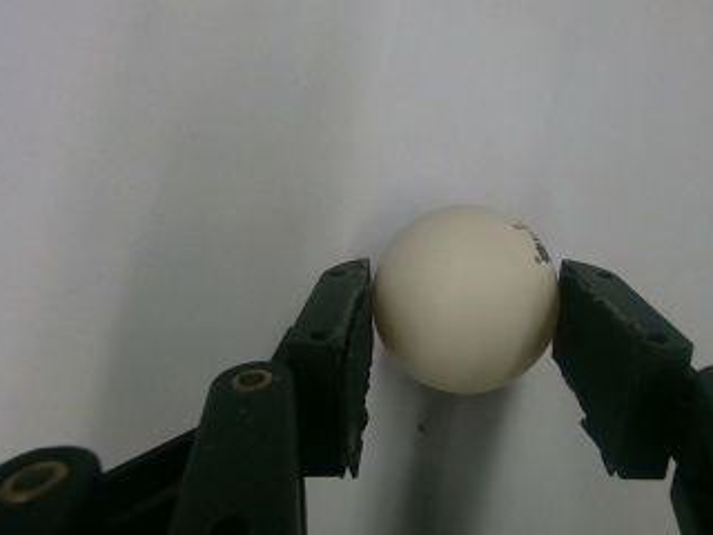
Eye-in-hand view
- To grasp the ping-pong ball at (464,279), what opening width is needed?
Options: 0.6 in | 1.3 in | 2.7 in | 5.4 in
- 1.3 in
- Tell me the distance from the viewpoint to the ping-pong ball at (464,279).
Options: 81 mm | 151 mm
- 81 mm
